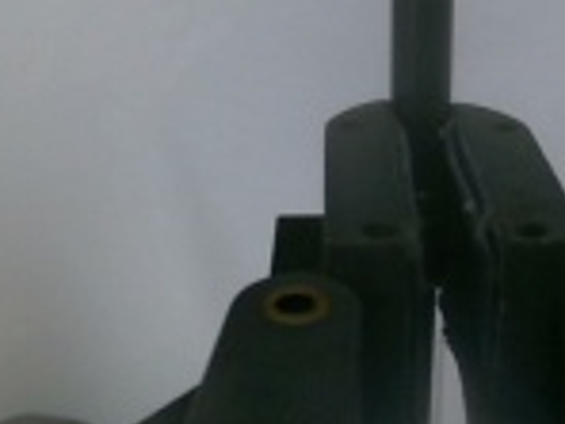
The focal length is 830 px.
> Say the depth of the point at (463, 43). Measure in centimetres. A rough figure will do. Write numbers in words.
twenty-eight centimetres
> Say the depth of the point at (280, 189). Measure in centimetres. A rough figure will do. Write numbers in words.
twenty-five centimetres
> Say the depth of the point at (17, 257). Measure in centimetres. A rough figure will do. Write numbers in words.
twenty-five centimetres
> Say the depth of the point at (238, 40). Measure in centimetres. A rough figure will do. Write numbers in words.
twenty-nine centimetres
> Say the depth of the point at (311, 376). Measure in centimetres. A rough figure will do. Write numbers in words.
six centimetres
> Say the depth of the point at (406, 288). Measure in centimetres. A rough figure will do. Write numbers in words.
eight centimetres
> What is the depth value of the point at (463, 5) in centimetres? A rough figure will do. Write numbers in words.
twenty-nine centimetres
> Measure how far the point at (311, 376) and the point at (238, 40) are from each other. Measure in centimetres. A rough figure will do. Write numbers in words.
twenty-four centimetres
